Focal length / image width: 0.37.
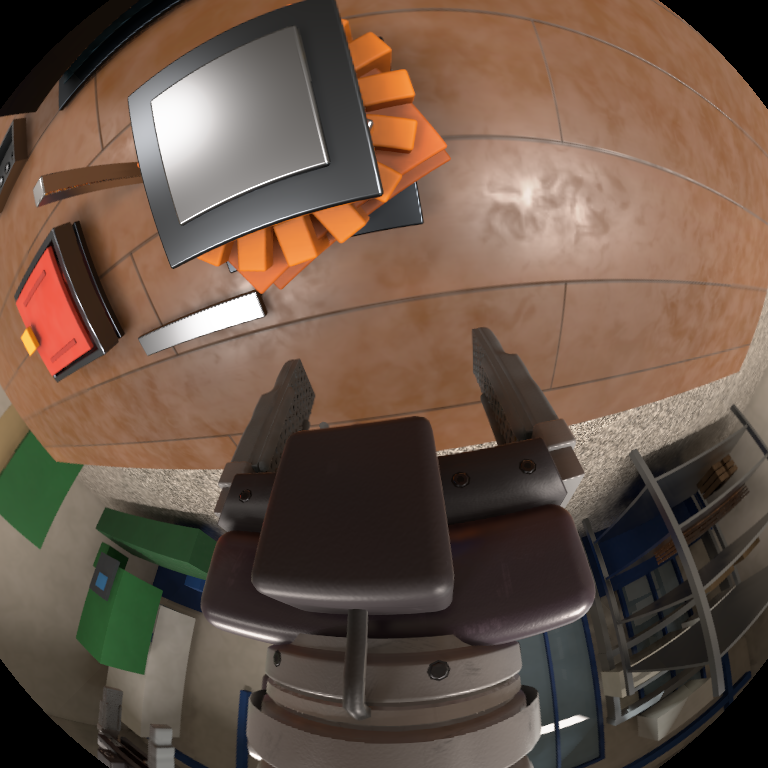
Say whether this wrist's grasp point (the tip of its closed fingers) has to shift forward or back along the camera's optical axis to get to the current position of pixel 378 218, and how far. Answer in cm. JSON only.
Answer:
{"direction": "forward", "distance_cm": 2.1}

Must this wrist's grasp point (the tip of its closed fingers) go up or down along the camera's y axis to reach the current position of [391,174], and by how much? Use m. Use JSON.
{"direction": "up", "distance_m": 0.089}

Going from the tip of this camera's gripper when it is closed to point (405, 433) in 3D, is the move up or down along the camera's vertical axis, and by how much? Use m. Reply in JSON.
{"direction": "down", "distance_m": 0.021}

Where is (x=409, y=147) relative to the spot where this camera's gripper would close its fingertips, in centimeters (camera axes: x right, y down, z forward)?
(1.0, -10.1, -5.6)

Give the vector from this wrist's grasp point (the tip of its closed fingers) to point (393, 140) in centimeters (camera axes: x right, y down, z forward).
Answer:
(0.2, -10.4, -5.8)

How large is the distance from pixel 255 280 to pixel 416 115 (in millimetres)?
132

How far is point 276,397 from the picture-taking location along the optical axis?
12.7cm

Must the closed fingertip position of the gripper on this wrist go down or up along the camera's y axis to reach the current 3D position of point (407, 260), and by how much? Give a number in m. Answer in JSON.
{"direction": "up", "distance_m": 0.095}

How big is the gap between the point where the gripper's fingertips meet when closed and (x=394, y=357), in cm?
13.3

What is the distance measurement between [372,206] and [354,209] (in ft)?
0.163

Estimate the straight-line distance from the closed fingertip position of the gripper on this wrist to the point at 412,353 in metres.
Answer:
0.134

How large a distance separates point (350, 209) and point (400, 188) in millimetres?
58

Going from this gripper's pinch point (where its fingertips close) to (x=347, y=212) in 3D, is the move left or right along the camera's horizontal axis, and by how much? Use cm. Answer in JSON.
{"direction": "left", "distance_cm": 2.0}

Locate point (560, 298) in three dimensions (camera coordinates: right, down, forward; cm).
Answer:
(18.1, -8.8, 24.4)

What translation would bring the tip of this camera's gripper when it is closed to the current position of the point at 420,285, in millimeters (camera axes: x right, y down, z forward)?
(30, -77, 86)

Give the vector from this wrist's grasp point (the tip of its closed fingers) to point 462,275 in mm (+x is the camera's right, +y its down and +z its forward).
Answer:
(68, -86, 79)

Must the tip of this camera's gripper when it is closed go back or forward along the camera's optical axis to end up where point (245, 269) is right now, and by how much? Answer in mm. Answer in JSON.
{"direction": "back", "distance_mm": 20}

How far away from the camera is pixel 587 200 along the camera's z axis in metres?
0.179

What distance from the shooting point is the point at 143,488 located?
7.442ft

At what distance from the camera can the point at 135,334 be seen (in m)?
0.262
